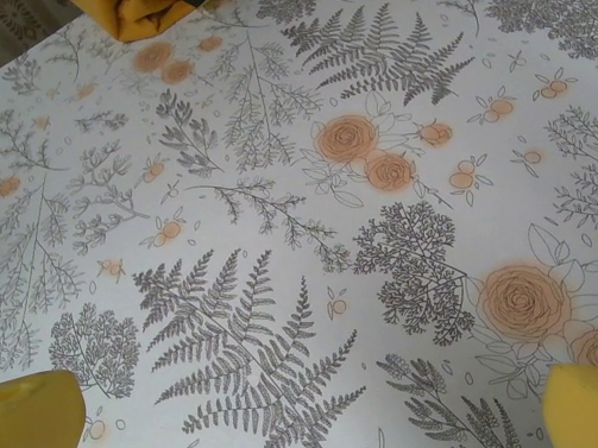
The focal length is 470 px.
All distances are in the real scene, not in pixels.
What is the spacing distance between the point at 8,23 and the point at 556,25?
0.554 m

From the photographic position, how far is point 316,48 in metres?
0.361

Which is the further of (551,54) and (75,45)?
(75,45)

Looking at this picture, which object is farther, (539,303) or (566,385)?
(539,303)

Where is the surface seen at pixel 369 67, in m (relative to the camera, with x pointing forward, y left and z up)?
(0.334, -0.051, 0.114)

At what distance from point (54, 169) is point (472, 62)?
32.5 cm

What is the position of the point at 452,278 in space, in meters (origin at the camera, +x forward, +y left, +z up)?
(0.239, -0.079, -0.028)

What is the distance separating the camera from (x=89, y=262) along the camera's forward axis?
309 millimetres

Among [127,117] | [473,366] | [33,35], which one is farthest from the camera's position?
[33,35]

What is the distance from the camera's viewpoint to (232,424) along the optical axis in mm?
231

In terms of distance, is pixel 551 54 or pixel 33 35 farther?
pixel 33 35

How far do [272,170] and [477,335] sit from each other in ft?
0.529

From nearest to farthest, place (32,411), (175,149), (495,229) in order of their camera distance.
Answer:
1. (32,411)
2. (495,229)
3. (175,149)

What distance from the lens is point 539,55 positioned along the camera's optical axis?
299 mm

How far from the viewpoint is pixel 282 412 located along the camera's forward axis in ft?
0.746

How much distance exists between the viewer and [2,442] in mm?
73

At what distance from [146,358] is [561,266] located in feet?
0.739

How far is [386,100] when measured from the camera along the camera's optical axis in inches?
12.34

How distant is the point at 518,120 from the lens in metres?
0.277

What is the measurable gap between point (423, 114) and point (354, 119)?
0.045 metres

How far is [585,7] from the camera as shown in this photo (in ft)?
1.017

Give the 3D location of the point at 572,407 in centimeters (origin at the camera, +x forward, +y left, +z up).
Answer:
(8.5, -5.0, -3.4)

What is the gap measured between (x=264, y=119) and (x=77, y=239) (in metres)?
0.155
